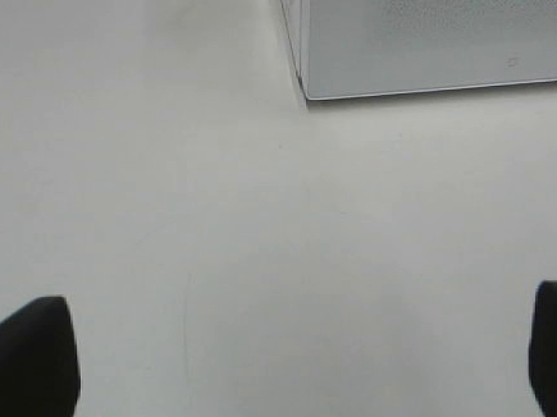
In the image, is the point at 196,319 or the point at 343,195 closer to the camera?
the point at 196,319

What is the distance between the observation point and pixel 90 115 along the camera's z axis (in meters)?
0.54

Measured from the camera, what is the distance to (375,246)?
44.5 centimetres

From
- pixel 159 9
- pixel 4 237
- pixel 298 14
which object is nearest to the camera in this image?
pixel 4 237

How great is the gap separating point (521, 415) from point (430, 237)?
5.10 inches

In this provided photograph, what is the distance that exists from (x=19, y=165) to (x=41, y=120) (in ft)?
0.17

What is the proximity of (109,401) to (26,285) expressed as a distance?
10.4cm

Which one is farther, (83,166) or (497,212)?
(83,166)

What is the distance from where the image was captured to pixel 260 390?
382 mm

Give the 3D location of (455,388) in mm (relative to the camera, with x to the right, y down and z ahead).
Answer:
(104, 105, 380)

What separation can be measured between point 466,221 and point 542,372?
35.2 cm

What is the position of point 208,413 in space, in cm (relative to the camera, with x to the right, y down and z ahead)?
(-4.0, 11.7, 37.5)

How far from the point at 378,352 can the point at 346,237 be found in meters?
0.09

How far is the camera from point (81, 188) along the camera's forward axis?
1.590ft

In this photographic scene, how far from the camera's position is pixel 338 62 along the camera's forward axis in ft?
1.63

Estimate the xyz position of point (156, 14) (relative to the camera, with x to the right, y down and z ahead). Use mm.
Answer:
(-122, -195, 628)

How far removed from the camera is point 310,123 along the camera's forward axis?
20.70 inches

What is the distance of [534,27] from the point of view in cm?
49.0

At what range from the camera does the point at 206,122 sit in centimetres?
52.9

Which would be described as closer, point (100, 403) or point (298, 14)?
point (100, 403)

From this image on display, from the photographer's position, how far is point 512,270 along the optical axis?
431mm

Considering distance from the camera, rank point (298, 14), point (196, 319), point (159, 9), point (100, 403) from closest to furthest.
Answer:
point (100, 403), point (196, 319), point (298, 14), point (159, 9)

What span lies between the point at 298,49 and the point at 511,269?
0.24 m
